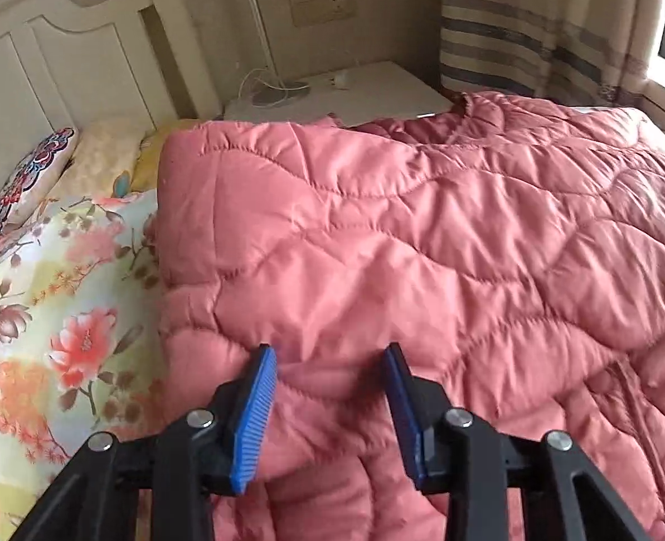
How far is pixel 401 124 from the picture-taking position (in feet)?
1.023

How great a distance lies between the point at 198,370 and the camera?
0.401 ft

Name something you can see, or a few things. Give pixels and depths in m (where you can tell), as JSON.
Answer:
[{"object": "large pink quilted comforter", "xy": [441, 248]}, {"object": "white nightstand", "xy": [364, 91], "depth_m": 0.836}, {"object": "striped curtain", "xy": [525, 3], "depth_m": 0.478}, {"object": "white headboard", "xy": [24, 63]}, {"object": "floral sheet", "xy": [13, 348]}]

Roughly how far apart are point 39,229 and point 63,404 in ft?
0.676

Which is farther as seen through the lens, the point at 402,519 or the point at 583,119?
the point at 583,119

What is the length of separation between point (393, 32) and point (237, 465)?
1277 millimetres

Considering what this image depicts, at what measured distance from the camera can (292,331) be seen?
13.1 cm

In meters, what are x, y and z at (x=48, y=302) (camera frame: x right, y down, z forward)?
(-0.263, 0.030, 0.236)

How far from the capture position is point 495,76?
704mm

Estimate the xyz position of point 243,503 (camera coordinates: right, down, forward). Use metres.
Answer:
(-0.038, 0.102, 0.121)

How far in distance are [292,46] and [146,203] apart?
0.923m

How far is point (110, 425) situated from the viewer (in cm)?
17.6

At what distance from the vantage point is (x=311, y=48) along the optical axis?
0.971 m

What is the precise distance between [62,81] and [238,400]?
1.317m

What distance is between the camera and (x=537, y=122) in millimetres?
266

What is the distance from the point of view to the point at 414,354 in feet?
0.444

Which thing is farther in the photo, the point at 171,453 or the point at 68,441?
the point at 68,441

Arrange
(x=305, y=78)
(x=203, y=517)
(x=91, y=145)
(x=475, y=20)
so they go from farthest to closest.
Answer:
1. (x=305, y=78)
2. (x=91, y=145)
3. (x=475, y=20)
4. (x=203, y=517)
